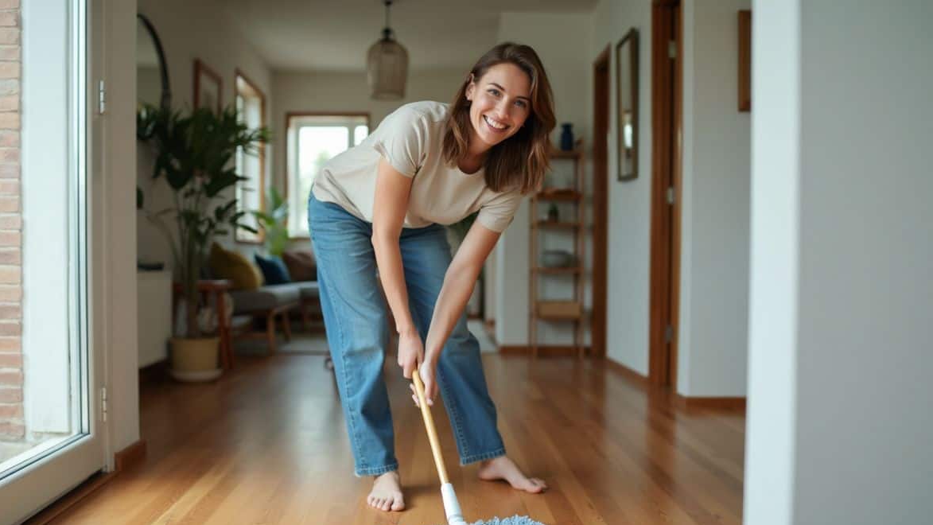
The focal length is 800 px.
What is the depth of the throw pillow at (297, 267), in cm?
678.9
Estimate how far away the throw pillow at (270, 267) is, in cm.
614.1
